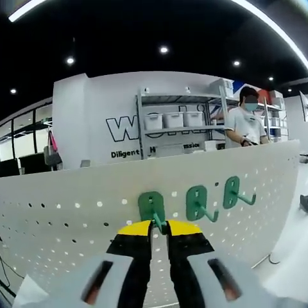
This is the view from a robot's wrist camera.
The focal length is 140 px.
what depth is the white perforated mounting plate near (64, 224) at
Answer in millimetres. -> ~117 mm
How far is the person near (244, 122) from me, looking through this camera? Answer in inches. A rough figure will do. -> ~49 in
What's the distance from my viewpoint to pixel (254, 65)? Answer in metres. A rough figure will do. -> ~2.14 m
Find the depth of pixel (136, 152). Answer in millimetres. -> ~2544 mm
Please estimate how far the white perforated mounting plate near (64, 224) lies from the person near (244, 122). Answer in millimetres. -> ~1654 mm
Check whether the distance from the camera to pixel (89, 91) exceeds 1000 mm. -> yes
